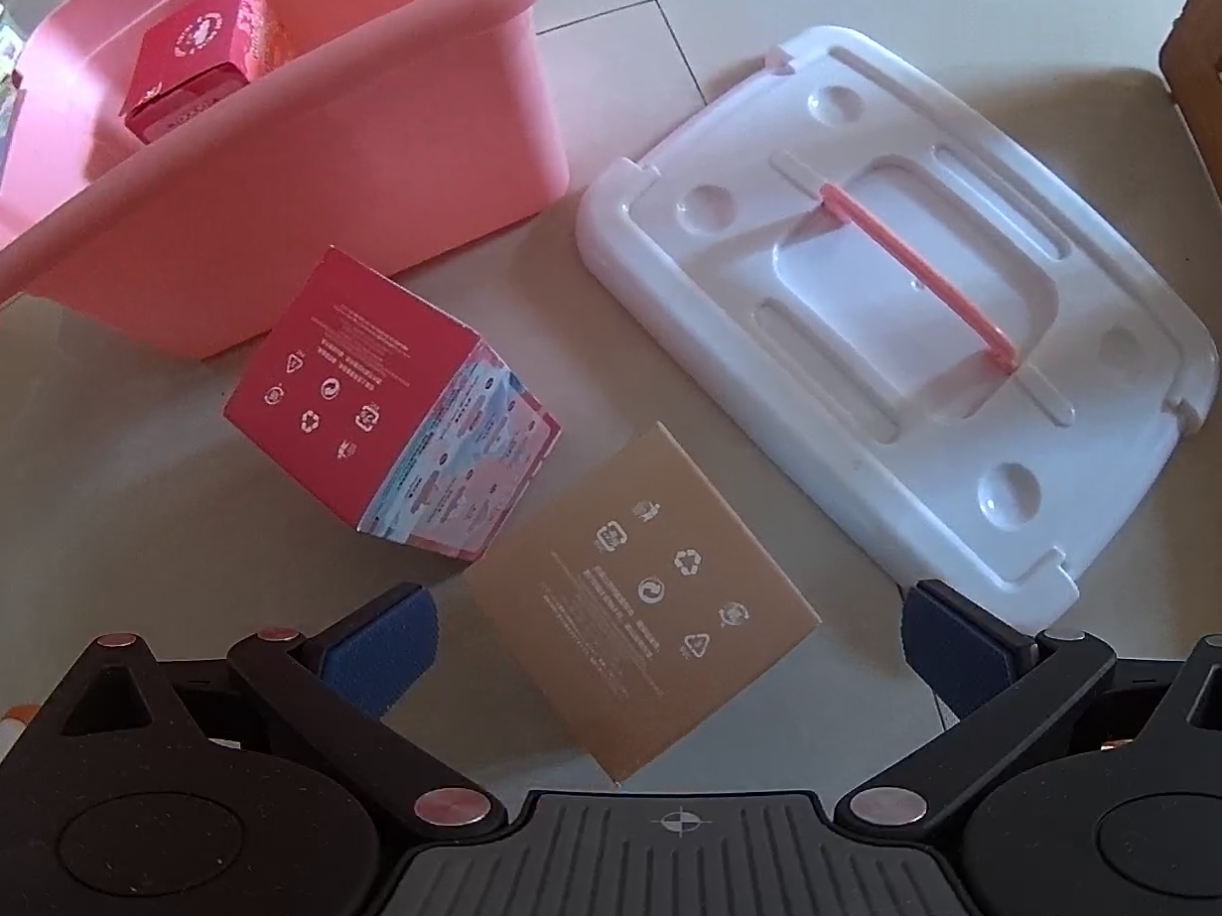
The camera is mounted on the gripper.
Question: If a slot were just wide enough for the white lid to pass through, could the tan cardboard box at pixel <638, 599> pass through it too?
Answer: yes

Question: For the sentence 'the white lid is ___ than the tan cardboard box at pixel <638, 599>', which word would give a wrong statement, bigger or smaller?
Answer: smaller

